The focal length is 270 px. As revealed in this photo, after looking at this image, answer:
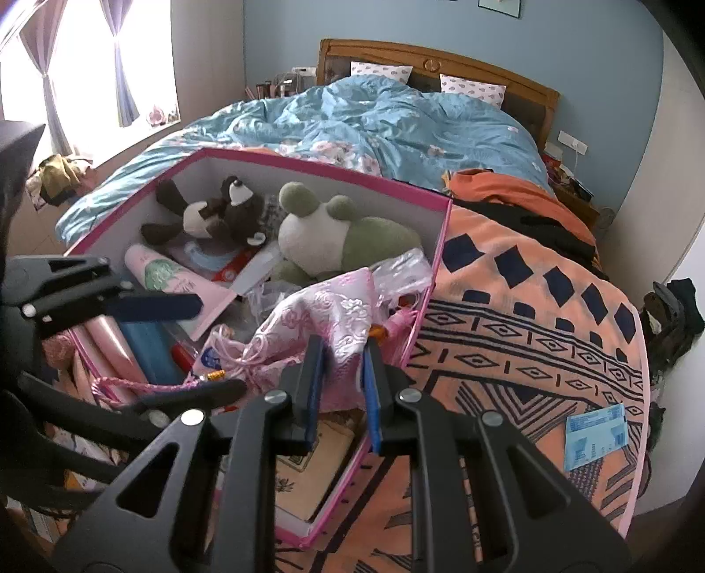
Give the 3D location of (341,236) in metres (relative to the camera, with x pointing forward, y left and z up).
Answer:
(0.204, 0.000, 0.030)

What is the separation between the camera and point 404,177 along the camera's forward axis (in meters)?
0.69

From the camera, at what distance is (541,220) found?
0.46 m

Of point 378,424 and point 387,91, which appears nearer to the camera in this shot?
point 378,424

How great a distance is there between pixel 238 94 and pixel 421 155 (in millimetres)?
2340

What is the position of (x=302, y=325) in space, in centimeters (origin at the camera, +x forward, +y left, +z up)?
(13.3, 2.0, -2.4)

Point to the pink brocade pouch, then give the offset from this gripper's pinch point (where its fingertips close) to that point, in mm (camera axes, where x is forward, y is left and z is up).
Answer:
[326,318], offset (-2, 8, 17)

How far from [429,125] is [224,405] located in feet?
4.01

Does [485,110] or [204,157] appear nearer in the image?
[204,157]

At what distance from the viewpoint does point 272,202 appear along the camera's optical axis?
0.821ft

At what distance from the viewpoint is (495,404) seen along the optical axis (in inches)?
7.51

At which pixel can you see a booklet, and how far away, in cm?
(309, 476), 11.2 cm

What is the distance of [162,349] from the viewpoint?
17.3 cm

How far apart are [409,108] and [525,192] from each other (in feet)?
2.69

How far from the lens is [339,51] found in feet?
5.05

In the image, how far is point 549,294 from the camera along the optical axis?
10.77 inches

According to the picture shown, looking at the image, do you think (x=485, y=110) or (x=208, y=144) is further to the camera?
(x=485, y=110)

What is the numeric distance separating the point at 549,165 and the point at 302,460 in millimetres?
2052

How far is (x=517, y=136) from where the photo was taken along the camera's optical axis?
100.7cm
